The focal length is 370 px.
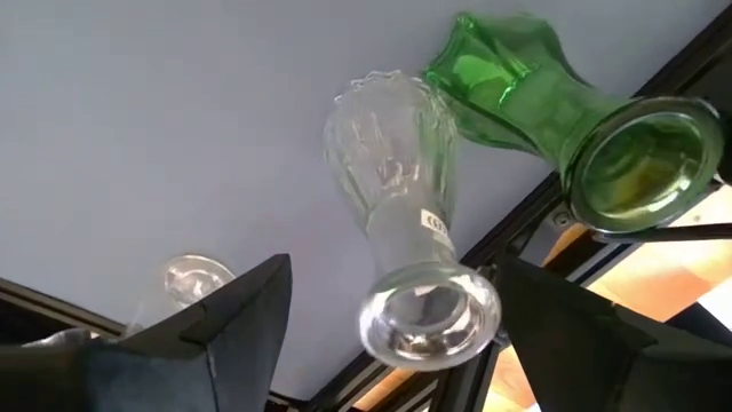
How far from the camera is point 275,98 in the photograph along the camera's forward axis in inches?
8.05

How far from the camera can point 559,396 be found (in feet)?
0.276

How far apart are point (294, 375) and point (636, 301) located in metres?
0.292

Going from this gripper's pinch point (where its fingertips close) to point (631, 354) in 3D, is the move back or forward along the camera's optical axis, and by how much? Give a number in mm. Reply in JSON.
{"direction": "back", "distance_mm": 46}

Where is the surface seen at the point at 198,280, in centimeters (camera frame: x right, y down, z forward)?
(-12.2, 5.6, 27.3)

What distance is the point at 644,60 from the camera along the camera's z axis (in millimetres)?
199

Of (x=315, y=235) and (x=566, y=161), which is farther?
(x=315, y=235)

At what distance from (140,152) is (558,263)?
275 millimetres

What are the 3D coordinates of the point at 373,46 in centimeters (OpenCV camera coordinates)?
(0.5, -8.1, 19.2)

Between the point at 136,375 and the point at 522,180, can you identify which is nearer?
the point at 136,375

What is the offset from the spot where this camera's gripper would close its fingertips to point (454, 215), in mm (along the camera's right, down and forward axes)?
(50, -11, 139)

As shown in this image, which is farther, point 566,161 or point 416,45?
point 416,45

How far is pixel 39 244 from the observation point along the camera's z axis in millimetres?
251

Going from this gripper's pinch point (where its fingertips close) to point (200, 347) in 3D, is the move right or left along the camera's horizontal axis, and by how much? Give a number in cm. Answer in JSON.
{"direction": "left", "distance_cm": 3.6}

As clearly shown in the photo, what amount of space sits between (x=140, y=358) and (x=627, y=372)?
76 millimetres

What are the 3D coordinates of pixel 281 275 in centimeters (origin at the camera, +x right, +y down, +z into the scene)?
(-2.0, 1.7, 9.0)

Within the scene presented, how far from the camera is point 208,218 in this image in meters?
0.244

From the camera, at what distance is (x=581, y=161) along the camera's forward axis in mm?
88

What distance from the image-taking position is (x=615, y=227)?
3.87 inches

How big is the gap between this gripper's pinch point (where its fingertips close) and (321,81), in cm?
12.9

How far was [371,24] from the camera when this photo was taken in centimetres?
18.7

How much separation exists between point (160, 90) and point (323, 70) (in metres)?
0.089

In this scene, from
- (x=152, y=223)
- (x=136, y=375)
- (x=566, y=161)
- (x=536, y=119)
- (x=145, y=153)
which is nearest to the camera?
(x=136, y=375)

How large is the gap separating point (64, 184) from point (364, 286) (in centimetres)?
20.6

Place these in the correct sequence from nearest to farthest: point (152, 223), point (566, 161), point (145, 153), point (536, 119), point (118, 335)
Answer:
point (566, 161) → point (536, 119) → point (145, 153) → point (152, 223) → point (118, 335)

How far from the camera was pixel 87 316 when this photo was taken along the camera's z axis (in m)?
0.286

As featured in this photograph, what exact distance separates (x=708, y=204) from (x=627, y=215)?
21.1 cm
